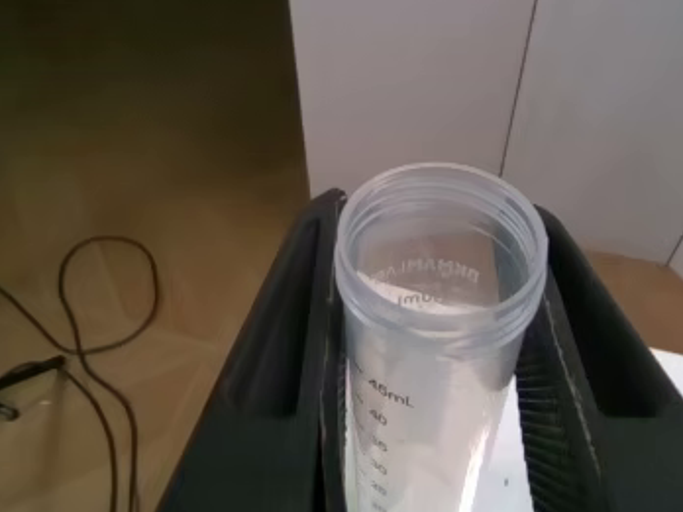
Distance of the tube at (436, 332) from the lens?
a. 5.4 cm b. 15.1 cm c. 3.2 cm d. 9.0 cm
d
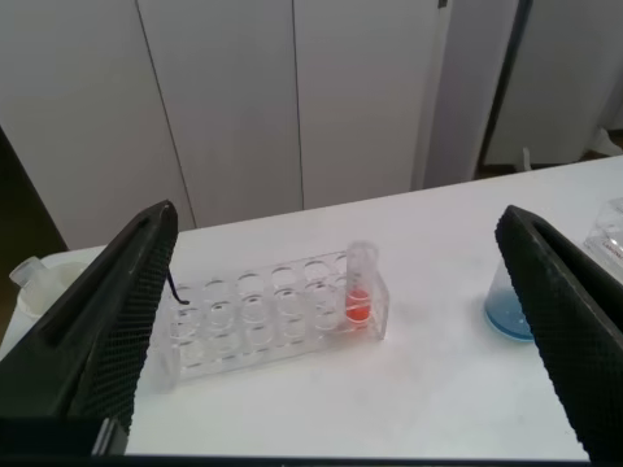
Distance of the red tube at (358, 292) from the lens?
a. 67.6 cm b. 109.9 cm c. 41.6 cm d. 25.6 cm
c
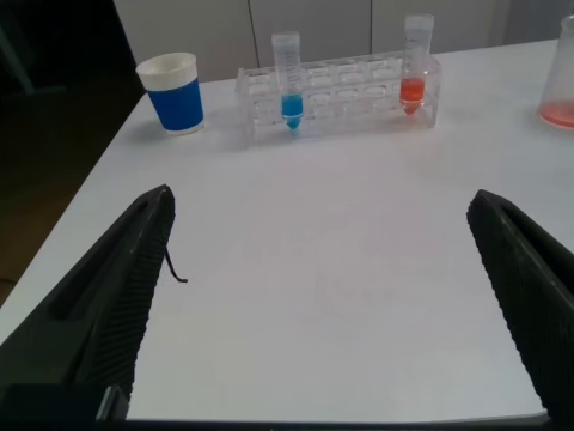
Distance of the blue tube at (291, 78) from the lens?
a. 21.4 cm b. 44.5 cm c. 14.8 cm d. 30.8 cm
b
